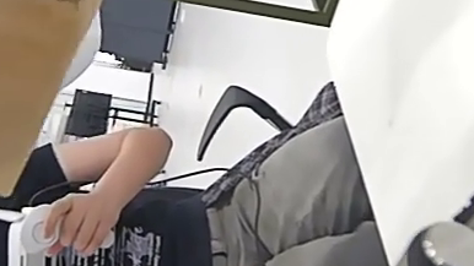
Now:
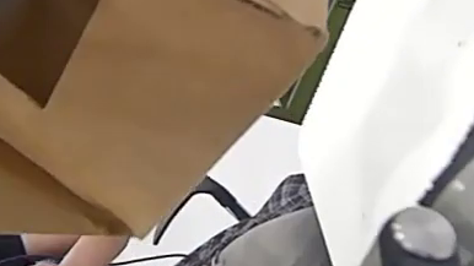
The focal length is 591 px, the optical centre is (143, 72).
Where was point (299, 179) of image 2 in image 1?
[332, 87]
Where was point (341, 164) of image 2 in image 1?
[369, 71]
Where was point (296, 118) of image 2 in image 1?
[325, 20]
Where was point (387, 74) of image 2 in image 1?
out of view
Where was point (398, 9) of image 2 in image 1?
out of view
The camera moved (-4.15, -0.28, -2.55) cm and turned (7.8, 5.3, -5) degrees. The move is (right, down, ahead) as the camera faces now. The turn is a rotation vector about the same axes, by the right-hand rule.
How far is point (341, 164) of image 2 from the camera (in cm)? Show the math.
In image 1: (369, 71)
Lens distortion: small
Without the rotation = (369, 71) rotated by (-7.8, -5.3, 5) degrees = (306, 168)
Parallax in x = 306 - 341 = -35 px
Pixels from centre = 306 - 143 = 163 px
Depth = (focal length * move right - pixels from centre * move ahead) / parallax = (591 * (-4.15) - 163 * (-2.55)) / (-35) = (-2452.65 - (-415.65)) / (-35) = -2037 / (-35) = 58.2 cm
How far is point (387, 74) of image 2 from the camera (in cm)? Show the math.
In image 1: out of view, so can't triangulate
Depth ≈ 52.5 cm
